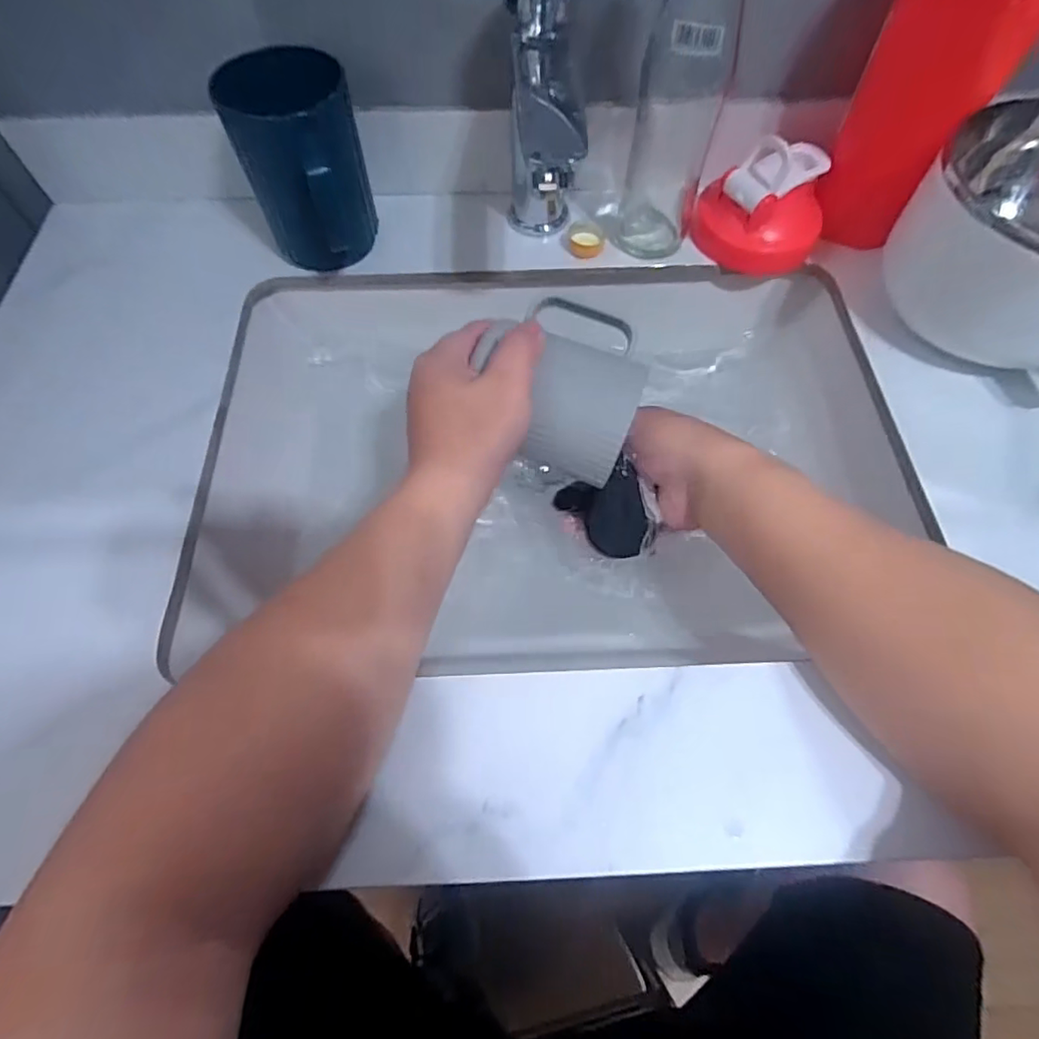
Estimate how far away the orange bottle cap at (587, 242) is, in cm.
43.1
